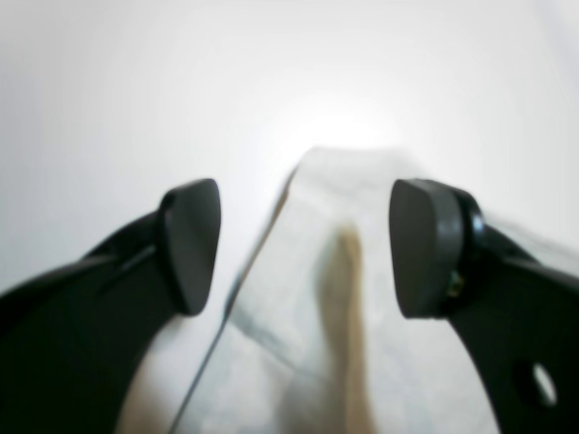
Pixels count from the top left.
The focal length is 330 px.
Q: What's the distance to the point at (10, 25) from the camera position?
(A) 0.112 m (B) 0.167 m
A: (B)
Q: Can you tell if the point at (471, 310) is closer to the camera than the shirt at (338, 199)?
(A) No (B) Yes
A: (B)
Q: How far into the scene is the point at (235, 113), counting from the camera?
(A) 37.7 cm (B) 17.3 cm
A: (B)
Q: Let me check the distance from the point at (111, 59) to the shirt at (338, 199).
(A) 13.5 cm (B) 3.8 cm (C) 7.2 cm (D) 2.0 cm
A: (A)
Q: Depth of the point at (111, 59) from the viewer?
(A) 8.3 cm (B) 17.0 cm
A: (B)
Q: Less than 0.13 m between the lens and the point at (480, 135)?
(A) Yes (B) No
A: (B)
